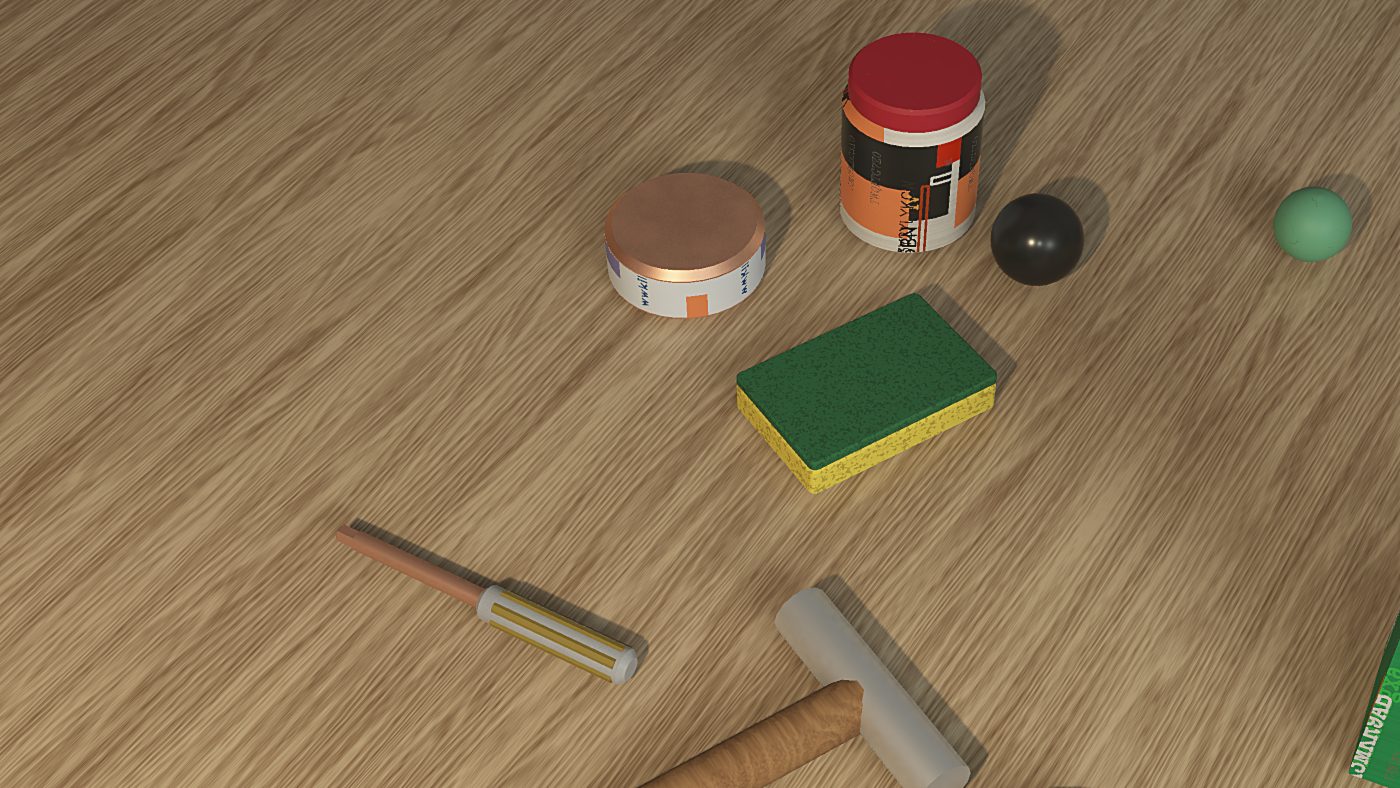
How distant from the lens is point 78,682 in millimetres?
885

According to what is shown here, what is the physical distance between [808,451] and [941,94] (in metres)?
0.20

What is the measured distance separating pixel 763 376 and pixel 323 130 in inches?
13.48

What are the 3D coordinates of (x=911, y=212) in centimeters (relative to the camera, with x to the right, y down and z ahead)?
(11.1, -9.5, 103.1)

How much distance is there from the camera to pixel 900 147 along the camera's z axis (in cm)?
100.0

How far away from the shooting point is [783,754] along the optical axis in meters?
0.82

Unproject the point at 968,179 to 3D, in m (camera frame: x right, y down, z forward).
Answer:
(0.141, -0.113, 1.032)

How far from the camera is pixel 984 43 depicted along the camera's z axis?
3.885 feet

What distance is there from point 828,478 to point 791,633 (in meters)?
0.10

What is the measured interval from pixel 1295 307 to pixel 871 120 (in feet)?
0.80

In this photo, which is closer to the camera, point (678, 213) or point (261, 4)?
point (678, 213)

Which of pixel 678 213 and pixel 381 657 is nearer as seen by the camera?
pixel 381 657

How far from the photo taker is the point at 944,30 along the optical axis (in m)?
1.19

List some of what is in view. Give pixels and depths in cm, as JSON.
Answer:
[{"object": "sponge", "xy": [865, 391], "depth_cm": 95.9}, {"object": "jar", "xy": [911, 142], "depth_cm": 99.8}]

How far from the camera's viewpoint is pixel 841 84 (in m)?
1.16

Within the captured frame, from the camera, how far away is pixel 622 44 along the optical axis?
1.20m

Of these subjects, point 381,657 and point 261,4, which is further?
point 261,4

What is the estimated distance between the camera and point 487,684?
877 millimetres
